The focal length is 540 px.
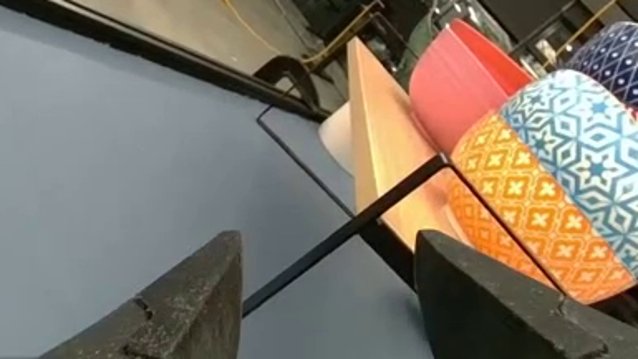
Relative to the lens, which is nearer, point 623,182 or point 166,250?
point 623,182

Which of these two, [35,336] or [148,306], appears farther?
[35,336]

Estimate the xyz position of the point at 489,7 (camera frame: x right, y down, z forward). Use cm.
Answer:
(91.0, -92.8, 290.8)

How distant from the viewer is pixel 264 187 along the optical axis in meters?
0.48

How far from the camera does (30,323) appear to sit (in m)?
0.21

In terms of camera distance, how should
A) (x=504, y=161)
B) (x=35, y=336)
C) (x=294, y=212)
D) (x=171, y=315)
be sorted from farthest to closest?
(x=294, y=212) > (x=504, y=161) > (x=35, y=336) > (x=171, y=315)

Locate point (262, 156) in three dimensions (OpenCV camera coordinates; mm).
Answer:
(-58, -24, 536)

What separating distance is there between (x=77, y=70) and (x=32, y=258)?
180mm

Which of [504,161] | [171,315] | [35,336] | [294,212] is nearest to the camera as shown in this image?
[171,315]

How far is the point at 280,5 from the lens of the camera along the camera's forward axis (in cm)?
301.4

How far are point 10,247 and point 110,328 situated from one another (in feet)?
0.64

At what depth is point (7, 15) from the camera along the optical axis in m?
0.34

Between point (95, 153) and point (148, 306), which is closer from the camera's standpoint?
point (148, 306)

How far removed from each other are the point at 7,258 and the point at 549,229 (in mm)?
238

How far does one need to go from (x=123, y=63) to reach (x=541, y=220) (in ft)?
1.10

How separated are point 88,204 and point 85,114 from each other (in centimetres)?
7.9

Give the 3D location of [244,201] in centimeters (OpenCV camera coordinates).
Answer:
(-6.1, 1.7, 43.4)

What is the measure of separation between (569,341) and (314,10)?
306.9 centimetres

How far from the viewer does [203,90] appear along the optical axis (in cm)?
53.0

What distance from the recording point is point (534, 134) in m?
0.26

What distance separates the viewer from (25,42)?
1.102 ft

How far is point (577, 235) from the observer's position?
0.25 m

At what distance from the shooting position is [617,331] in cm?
6.8
